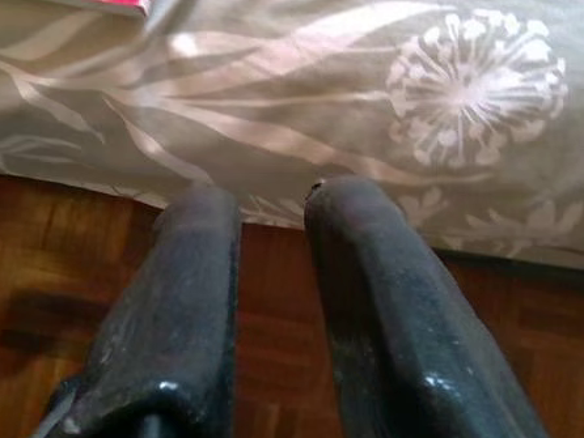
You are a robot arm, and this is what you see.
**Question:** I want to know how far point (x=388, y=273) is from the camera.
A. 6.8 cm
B. 14.7 cm
**Answer:** A. 6.8 cm

**Question:** Tell me the distance from the viewpoint to point (x=36, y=371).
A. 61.5 cm
B. 29.2 cm
C. 129.4 cm
**Answer:** A. 61.5 cm

**Question:** What's the range from the camera to point (x=0, y=254)?
A. 61.3 cm
B. 40.6 cm
C. 26.9 cm
D. 92.6 cm
**Answer:** A. 61.3 cm

